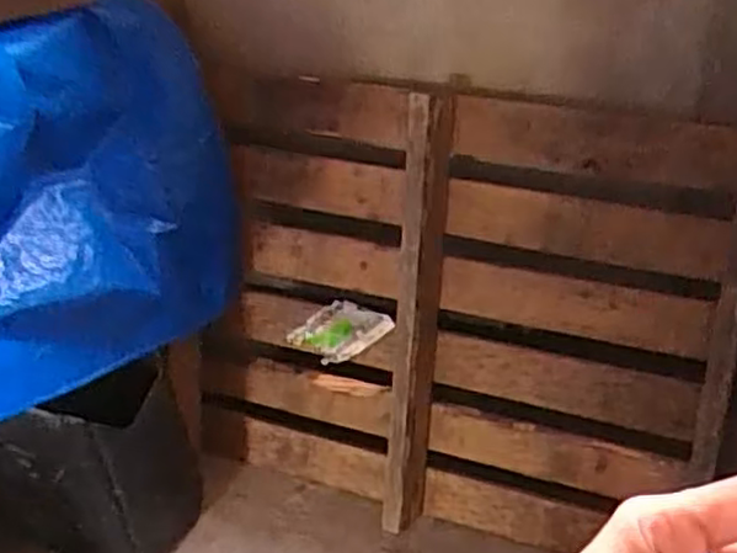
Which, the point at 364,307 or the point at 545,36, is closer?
the point at 545,36

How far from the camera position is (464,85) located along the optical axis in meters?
1.230

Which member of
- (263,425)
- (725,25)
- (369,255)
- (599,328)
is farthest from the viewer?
(263,425)

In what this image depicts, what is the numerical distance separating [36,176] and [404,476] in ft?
2.368

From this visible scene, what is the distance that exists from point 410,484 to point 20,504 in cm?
61.3

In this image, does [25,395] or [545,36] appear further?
[545,36]

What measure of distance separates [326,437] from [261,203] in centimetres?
41.9

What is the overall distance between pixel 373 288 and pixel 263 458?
1.314ft

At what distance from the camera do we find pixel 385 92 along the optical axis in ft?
4.096

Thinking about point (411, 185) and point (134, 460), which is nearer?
point (411, 185)

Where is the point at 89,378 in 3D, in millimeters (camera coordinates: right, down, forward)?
(-374, 140, 1169)

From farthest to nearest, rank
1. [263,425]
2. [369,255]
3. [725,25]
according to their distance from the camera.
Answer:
[263,425] > [369,255] > [725,25]

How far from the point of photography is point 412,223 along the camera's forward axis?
1250 mm

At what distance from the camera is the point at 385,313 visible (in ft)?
4.368

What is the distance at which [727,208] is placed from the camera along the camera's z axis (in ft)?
3.427

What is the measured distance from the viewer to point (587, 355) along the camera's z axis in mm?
1192

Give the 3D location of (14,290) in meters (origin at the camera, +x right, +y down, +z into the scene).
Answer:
(-0.453, 0.018, 1.131)

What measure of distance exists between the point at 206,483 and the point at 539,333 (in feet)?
2.290

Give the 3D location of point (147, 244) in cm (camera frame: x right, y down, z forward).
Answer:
(-31.7, -4.6, 124.9)

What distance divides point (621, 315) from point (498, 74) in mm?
424

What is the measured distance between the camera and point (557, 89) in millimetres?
1246

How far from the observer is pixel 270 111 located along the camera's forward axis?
138.7 centimetres

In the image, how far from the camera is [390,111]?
1275 mm
